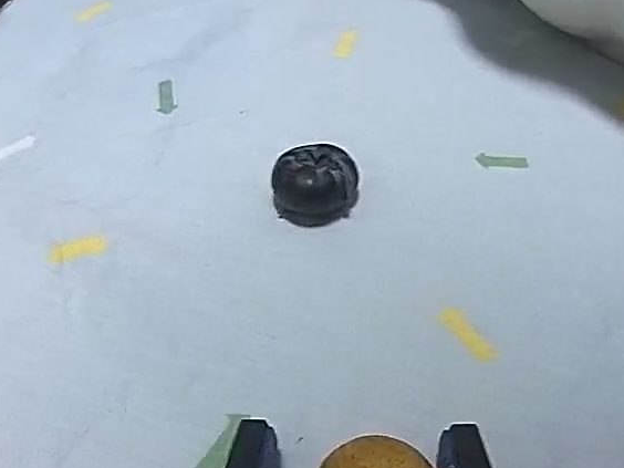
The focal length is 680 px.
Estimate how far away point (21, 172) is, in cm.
17.5
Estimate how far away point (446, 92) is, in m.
0.207
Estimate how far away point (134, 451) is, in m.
0.126
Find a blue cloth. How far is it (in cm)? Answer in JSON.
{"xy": [586, 228], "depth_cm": 17.1}
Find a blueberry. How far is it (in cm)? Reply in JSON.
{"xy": [314, 184], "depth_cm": 16.3}
